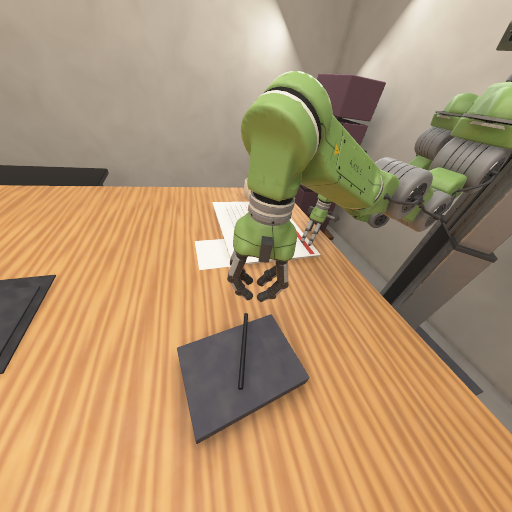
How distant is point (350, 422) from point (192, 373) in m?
0.371

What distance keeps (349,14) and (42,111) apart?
10.335 feet

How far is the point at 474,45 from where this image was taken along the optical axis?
1306mm

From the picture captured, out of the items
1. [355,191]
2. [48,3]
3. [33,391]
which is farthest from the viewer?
[48,3]

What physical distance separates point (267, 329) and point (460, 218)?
789mm

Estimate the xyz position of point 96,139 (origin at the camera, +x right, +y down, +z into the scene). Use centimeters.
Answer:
(-166.1, -121.3, 215.1)

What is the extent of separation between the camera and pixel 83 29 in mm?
1684

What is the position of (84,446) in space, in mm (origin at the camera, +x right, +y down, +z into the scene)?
(-315, 350, 380)

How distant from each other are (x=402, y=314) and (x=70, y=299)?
122.0cm

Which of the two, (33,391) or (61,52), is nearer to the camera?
(33,391)

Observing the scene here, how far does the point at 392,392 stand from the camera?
0.525 m

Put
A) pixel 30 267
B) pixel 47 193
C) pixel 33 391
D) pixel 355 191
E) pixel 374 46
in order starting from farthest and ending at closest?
pixel 374 46 → pixel 47 193 → pixel 30 267 → pixel 33 391 → pixel 355 191

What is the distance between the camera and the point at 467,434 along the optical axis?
47.7 centimetres

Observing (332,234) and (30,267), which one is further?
(332,234)

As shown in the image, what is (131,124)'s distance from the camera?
215.8 centimetres

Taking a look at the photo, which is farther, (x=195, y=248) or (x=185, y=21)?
(x=185, y=21)

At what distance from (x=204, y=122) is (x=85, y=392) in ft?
8.614

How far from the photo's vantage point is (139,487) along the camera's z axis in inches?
13.86

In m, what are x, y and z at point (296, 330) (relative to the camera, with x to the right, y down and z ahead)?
(0.122, 0.225, 0.623)

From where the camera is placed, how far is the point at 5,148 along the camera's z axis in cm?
199.2

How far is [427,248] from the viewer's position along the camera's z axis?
0.864 meters

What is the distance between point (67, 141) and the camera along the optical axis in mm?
2094

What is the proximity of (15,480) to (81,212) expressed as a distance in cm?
91.2
